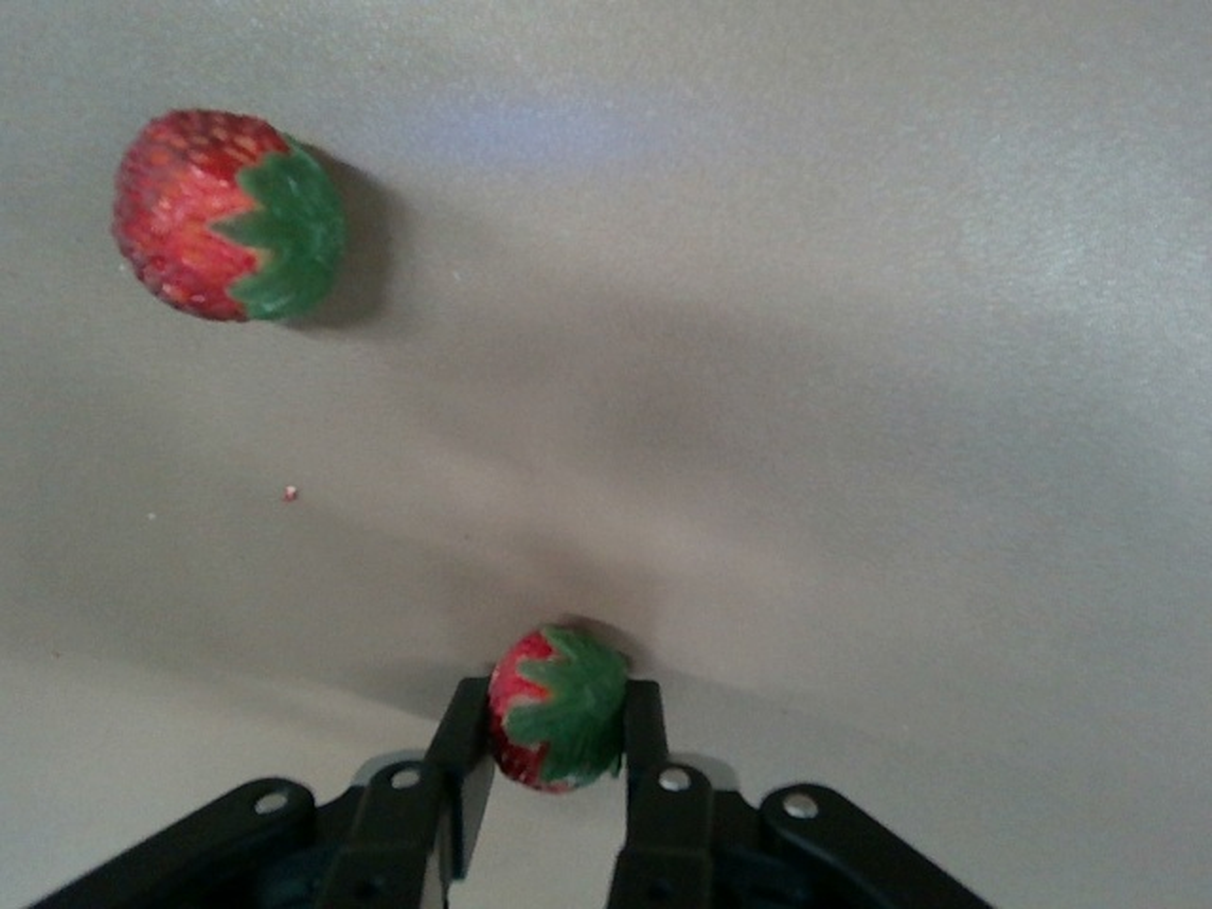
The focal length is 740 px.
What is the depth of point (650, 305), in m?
0.136
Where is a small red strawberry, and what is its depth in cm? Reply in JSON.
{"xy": [553, 711], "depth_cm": 14.2}
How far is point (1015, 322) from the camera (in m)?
0.135
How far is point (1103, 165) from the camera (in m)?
0.125
